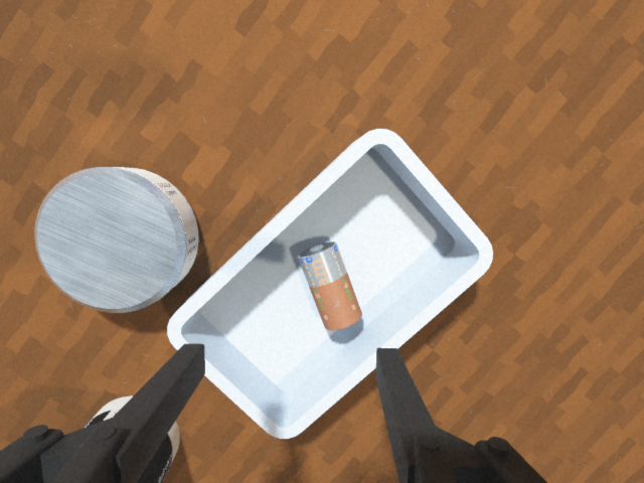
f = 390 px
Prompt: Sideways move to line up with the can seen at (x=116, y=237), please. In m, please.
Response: 0.106m to the left.

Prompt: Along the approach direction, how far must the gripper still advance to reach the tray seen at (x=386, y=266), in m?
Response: 0.124m.

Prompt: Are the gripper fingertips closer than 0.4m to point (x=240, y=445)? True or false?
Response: True.

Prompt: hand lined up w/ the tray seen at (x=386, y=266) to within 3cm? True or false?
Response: False.

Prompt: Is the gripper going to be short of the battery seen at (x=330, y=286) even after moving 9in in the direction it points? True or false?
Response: False.

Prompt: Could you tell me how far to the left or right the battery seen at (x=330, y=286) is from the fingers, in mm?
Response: 15mm to the right.

